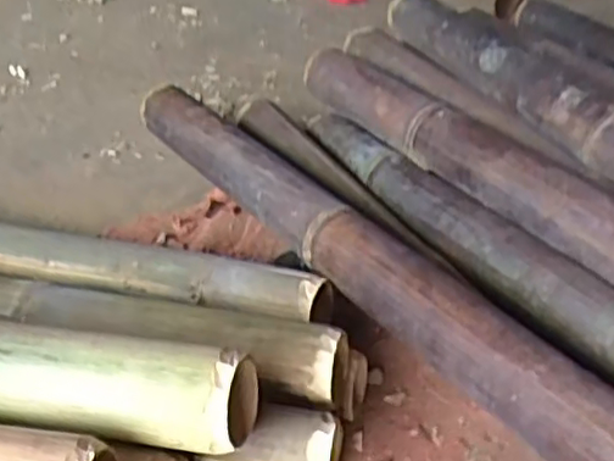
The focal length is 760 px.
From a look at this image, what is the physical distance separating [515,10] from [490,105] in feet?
1.277

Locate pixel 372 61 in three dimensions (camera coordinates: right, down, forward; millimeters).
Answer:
(74, -190, 859)

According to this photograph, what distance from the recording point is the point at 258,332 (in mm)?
518

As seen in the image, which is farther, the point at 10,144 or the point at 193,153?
the point at 10,144

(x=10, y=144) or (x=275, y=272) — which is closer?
(x=275, y=272)

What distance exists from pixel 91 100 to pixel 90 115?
3.8 centimetres

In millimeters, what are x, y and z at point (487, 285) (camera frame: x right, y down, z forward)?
(143, 44, 598)

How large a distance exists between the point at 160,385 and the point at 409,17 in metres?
0.552

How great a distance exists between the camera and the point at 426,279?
1.772 ft

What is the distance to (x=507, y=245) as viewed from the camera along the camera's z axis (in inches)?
23.46

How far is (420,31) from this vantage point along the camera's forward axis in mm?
804

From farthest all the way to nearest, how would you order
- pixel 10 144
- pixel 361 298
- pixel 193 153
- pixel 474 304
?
pixel 10 144, pixel 193 153, pixel 361 298, pixel 474 304

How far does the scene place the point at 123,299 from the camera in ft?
1.792

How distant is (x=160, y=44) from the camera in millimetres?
1165

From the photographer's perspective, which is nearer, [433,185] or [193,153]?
[433,185]

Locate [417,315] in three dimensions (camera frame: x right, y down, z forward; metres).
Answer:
(0.077, 0.059, 0.529)

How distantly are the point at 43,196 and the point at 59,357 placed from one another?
47.5 centimetres

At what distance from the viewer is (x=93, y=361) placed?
1.399 ft

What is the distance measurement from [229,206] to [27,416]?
0.390 m

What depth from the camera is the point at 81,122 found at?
1003 mm

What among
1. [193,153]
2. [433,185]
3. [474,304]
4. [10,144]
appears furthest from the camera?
[10,144]

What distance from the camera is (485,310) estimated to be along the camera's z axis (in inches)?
20.31

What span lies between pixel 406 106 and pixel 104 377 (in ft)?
1.397
